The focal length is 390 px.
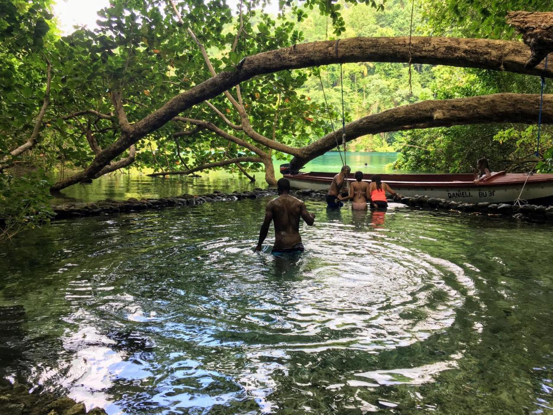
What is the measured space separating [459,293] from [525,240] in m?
4.17

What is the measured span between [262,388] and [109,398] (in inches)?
43.3

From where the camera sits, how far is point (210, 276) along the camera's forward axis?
5.72 meters

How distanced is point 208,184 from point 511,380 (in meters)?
20.6

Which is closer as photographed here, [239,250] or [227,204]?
[239,250]

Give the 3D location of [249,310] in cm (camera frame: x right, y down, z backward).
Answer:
(-31, 116, -442)

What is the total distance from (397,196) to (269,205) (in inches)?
354

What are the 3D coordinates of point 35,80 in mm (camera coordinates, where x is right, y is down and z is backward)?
(-7193, -3787, -11688)

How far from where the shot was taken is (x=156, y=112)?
27.6 feet

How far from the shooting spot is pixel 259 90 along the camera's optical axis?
675 inches

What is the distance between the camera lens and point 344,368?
3201 millimetres

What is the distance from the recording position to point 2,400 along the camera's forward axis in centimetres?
268

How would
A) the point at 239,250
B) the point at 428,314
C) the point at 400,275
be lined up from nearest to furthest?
the point at 428,314 → the point at 400,275 → the point at 239,250

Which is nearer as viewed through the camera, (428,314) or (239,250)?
(428,314)

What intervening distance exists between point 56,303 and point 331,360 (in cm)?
333

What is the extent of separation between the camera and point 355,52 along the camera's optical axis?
6672 mm

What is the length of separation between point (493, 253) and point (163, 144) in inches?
579

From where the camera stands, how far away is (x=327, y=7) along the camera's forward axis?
772 centimetres

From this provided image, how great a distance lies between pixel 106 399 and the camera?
281 centimetres

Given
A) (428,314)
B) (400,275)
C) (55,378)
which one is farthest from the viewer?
(400,275)

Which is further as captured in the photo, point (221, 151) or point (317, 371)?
point (221, 151)

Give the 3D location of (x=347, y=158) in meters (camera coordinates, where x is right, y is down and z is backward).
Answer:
(8.88, -6.11, -49.22)

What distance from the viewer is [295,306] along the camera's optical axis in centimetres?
452
